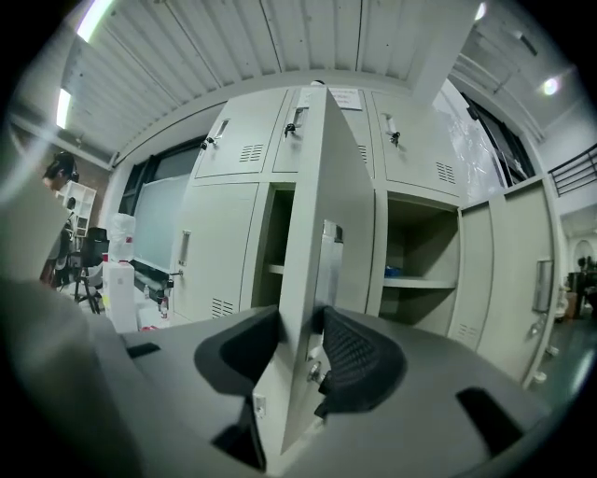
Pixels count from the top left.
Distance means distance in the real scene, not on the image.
The Euclidean distance from point (381, 176) to point (184, 274) measures 0.611 meters.
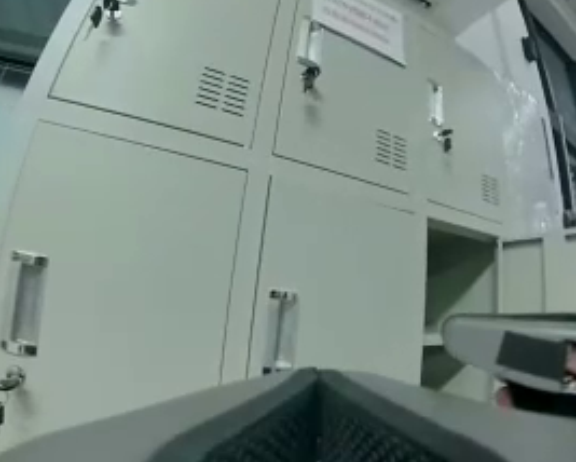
The Euclidean distance from point (251, 348) to point (78, 342) measures 0.194 meters.
